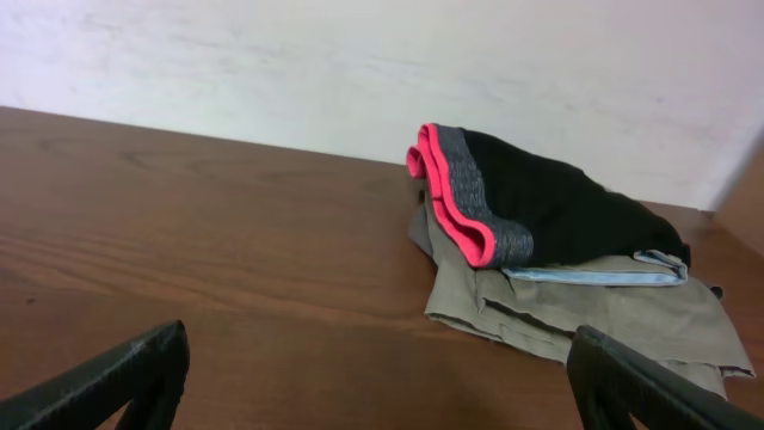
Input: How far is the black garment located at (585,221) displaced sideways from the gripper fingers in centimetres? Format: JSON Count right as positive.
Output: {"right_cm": 20.4}
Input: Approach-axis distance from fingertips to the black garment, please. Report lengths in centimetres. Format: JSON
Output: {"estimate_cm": 27.5}
